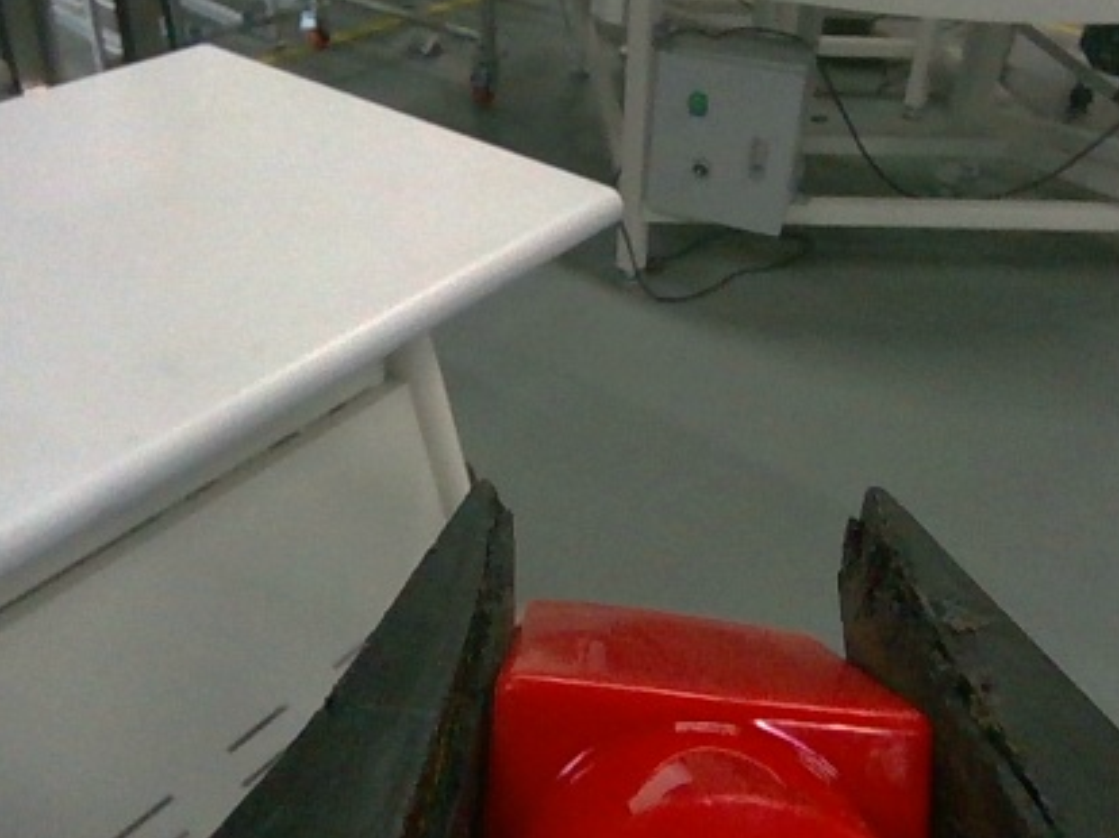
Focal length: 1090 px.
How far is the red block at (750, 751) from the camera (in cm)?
7.9
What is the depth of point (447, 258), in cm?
67.4
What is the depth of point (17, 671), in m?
0.619
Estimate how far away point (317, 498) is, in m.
0.777
